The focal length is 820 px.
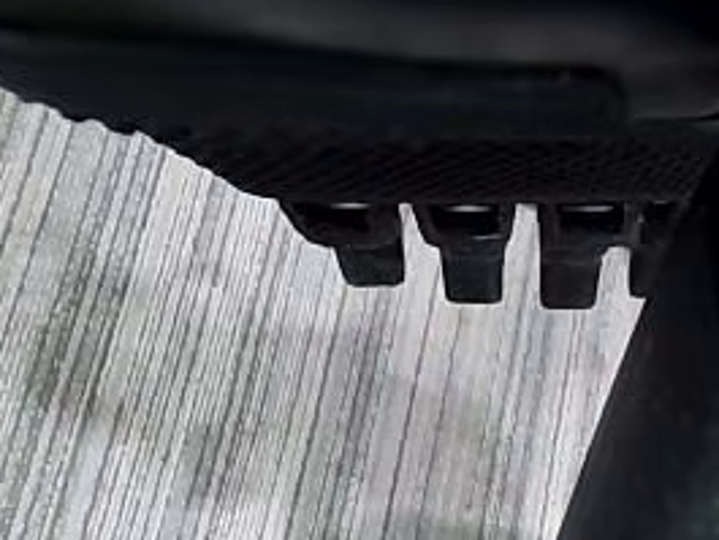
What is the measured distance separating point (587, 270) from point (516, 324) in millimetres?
519

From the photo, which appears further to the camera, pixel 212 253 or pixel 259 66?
pixel 212 253

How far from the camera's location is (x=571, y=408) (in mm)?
635

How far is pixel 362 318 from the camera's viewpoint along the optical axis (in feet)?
2.061

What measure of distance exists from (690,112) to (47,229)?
600 mm

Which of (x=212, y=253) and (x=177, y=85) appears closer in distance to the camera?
(x=177, y=85)

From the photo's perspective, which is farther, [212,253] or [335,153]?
[212,253]

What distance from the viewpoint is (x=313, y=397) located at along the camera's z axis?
603 millimetres

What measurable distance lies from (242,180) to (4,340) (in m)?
0.544

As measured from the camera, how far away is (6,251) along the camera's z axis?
0.609 m

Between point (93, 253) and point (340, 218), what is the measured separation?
1.737ft

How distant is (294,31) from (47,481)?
564 millimetres

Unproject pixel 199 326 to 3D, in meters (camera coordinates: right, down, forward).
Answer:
(-0.107, 0.042, 0.609)

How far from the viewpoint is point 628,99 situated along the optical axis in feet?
0.196

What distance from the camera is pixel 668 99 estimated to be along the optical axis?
60 millimetres

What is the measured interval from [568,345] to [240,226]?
26.8 centimetres

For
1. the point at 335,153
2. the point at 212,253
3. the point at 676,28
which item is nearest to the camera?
the point at 676,28

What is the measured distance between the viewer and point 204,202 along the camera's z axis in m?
0.639

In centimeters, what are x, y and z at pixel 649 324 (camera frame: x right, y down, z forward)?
(2.6, 0.5, 7.0)

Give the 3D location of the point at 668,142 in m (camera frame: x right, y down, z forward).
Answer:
(0.026, -0.011, 0.068)

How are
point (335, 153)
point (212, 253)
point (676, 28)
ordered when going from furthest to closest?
1. point (212, 253)
2. point (335, 153)
3. point (676, 28)

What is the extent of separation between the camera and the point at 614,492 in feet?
0.227

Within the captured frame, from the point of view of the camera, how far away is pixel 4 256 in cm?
60.7
